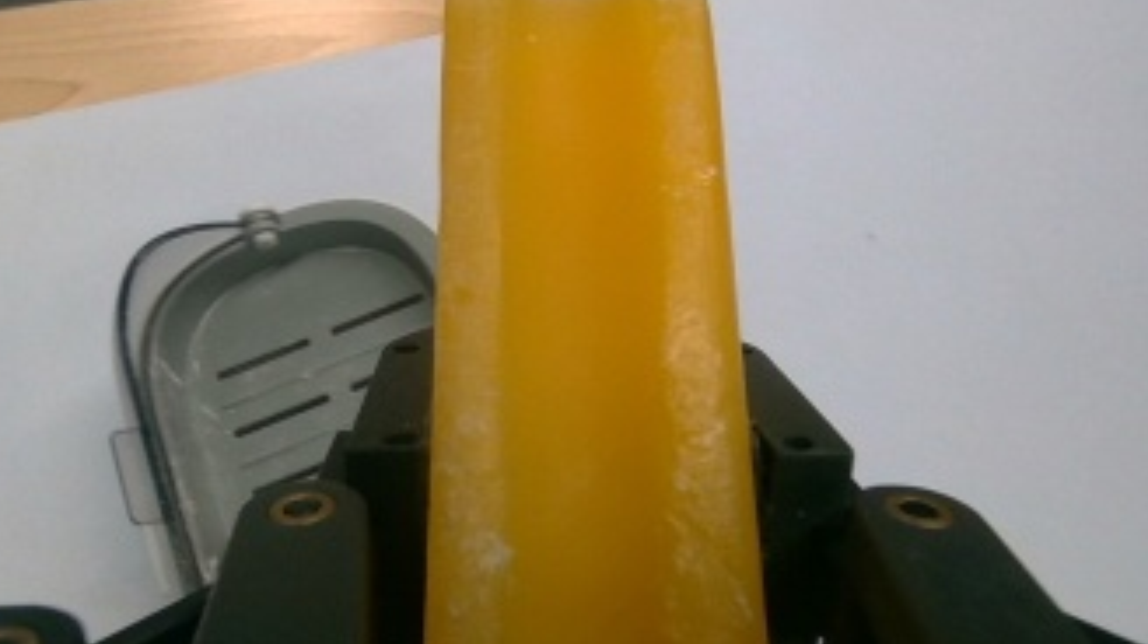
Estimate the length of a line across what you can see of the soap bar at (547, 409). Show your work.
True span ≈ 3.1 cm
Endpoints: (435, 409), (743, 409)
Apparent span = 743 - 435 = 308 px
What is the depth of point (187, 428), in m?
0.189
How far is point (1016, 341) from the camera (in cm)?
28.3
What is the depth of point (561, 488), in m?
0.074
